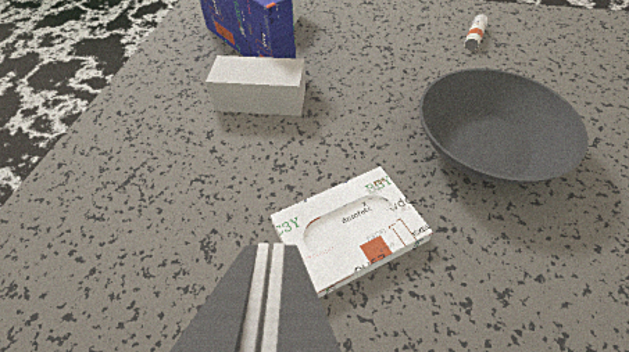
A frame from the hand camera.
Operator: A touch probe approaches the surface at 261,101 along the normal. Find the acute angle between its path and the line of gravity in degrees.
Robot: 90
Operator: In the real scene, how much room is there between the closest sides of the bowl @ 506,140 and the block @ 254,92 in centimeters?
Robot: 9.8
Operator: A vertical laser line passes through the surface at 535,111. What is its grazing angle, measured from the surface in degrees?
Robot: 36
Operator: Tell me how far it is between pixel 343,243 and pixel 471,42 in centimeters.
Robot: 26.2
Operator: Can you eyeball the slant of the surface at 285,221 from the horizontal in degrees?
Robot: 1
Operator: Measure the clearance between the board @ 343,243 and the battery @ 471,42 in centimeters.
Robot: 19.4
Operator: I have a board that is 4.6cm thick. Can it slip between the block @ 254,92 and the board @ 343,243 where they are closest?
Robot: yes
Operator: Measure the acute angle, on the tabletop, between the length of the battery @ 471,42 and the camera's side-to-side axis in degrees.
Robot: 63
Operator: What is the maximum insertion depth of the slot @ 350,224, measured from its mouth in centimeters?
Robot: 0.4
